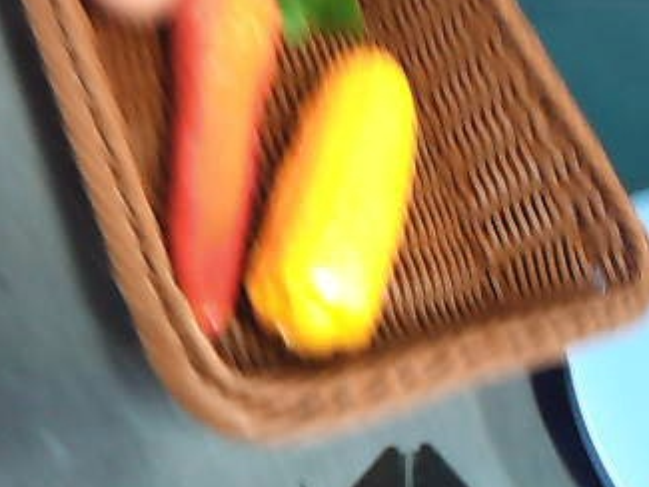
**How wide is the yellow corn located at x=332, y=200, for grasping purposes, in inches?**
Around 2.0 inches, I'd say.

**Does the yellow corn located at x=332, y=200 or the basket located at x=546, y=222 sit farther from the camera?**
The basket is further.

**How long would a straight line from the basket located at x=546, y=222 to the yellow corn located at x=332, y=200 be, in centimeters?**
It's about 10.4 centimeters.

